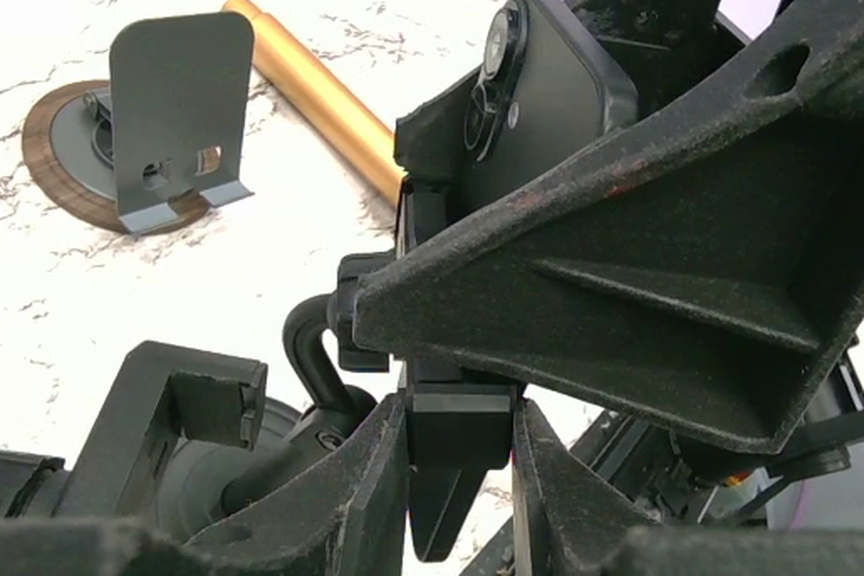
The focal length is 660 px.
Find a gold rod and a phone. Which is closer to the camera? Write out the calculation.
Gold rod: pixel (312, 89), depth ≈ 41.1 cm
Phone: pixel (529, 89), depth ≈ 13.9 cm
Compare the depths: 13.9 < 41.1
Closer: phone
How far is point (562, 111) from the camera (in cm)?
12.3
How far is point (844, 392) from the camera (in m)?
0.39
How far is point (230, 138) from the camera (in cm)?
33.4
